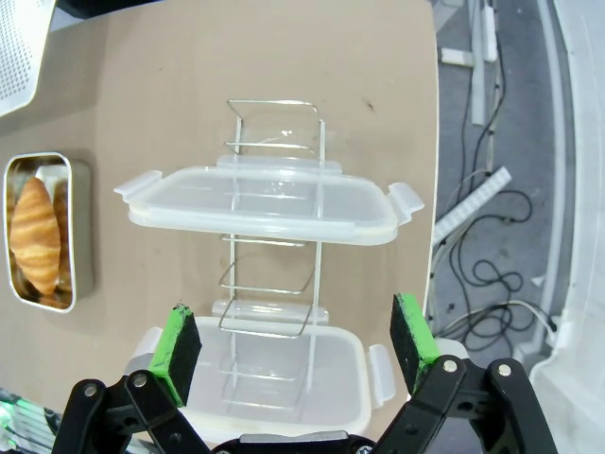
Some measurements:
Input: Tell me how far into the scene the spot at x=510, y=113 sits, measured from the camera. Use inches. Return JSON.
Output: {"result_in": 51.0}
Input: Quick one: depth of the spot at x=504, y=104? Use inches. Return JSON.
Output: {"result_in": 51.0}
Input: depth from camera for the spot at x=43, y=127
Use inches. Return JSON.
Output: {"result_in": 14.0}
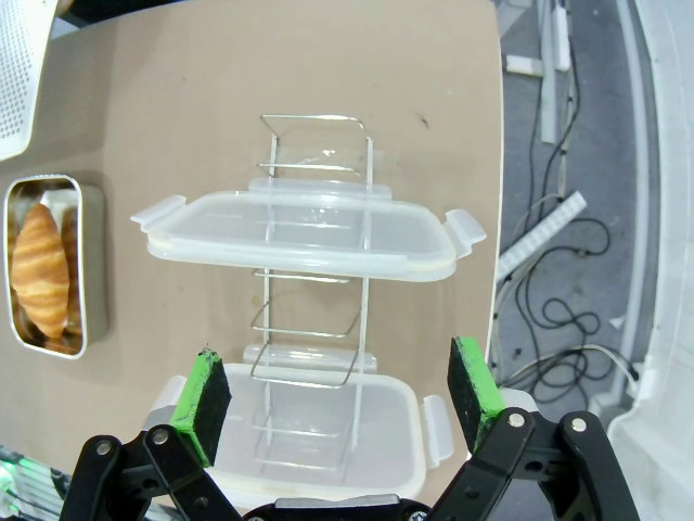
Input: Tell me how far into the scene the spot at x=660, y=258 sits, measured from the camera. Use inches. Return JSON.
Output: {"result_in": 49.6}
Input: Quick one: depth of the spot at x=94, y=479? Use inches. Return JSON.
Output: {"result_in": 2.6}
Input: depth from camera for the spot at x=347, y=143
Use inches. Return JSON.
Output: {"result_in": 13.8}
